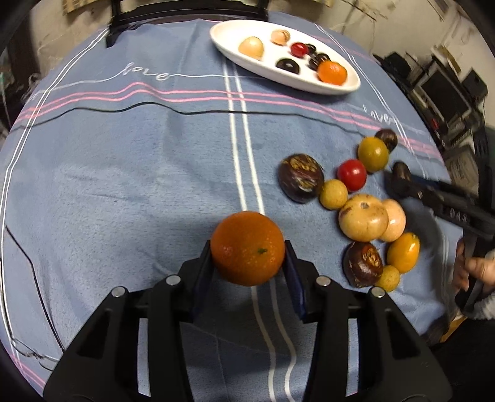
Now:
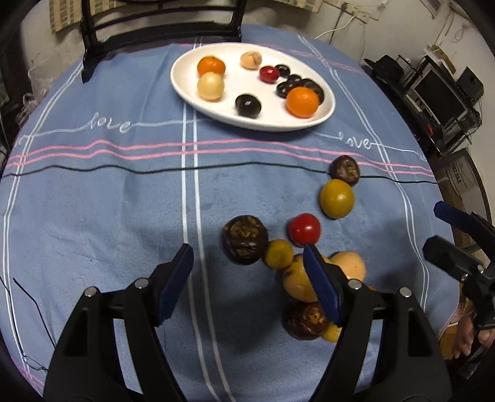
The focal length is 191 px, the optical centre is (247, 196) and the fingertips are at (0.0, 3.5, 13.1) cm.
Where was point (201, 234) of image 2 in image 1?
[254, 170]
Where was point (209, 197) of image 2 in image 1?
[259, 138]
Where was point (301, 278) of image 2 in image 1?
[359, 214]
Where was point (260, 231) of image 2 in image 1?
[317, 167]
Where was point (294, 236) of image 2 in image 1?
[344, 179]
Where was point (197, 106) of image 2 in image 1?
[242, 62]
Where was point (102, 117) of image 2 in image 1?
[137, 66]
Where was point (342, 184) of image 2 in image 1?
[378, 140]
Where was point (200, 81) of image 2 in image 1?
[243, 42]
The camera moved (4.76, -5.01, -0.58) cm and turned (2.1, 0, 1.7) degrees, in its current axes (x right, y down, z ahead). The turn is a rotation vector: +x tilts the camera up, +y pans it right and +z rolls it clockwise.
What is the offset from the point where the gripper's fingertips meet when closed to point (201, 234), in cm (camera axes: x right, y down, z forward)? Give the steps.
In image 1: (254, 170)
Lens distortion: small
Without the rotation = (254, 170) rotated by (-2.1, 0, -1.7) degrees = (253, 177)
Parallax in y = 177 - 234 = -57 px
Pixels from centre = 177 - 196 = -19 px
Depth = (focal length * move down - pixels from centre * move ahead) / parallax = (191 * (-5.01) - (-19) * (-0.58)) / (-57) = (-956.91 - 11.02) / (-57) = -967.93 / (-57) = 17.0 cm
Right of the camera ≈ -4.2 cm
Down from the camera ≈ 3.5 cm
Offset = (right, down, depth) - fingertips = (-4.2, 3.5, 17.0) - (0.0, 3.5, 13.1) = (-4.2, 0.0, 3.9) cm
Between the fingers? no
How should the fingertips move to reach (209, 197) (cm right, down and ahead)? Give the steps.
In image 1: (259, 138)
Lens distortion: small
Without the rotation = (259, 138) rotated by (-2.1, 0, -1.7) degrees = (257, 145)
Parallax in y = 145 - 197 = -52 px
Pixels from centre = 145 - 196 = -51 px
Depth = (focal length * move down - pixels from centre * move ahead) / parallax = (191 * (-5.01) - (-51) * (-0.58)) / (-52) = (-956.91 - 29.58) / (-52) = -986.49 / (-52) = 19.0 cm
Right of the camera = (x - centre x) * depth / focal length = (209 - 247) * 19.0 / 191 = -3.8 cm
Down from the camera = (y - centre y) * depth / focal length = (197 - 196) * 19.0 / 191 = 0.1 cm
Offset = (right, down, depth) - fingertips = (-3.8, 0.1, 19.0) - (0.0, 3.5, 13.1) = (-3.8, -3.4, 5.9) cm
Between the fingers? no
